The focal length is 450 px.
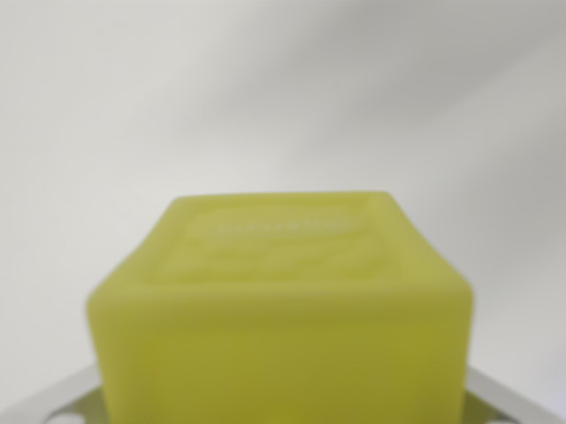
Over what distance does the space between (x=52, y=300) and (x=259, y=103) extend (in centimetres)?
21.3

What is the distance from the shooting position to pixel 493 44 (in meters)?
0.28

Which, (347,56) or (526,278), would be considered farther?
(526,278)

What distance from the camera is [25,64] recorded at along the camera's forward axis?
11.33 inches

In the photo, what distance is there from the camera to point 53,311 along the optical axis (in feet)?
1.11

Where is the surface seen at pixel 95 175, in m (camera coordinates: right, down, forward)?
(-0.133, -0.026, 0.309)

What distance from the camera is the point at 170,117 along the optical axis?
297 millimetres

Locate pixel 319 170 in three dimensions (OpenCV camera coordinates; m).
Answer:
(0.020, -0.030, 0.306)

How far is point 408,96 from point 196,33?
5.53 inches

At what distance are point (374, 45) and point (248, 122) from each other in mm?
94

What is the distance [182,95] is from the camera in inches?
11.52

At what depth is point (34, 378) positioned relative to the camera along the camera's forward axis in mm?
357

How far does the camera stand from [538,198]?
0.31 meters

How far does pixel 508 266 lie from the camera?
0.33 m

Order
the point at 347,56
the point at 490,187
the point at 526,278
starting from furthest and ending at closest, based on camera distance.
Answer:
the point at 526,278 > the point at 490,187 > the point at 347,56

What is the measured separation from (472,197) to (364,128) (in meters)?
0.09

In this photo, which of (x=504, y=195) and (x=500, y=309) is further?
(x=500, y=309)

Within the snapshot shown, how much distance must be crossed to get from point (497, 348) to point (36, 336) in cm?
35.3

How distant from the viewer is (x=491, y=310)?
0.34 meters

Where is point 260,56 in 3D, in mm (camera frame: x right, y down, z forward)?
(-19, -100, 285)

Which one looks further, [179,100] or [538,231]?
[538,231]

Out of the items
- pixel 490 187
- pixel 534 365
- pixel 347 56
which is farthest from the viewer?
pixel 534 365

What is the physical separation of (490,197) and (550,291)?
89mm
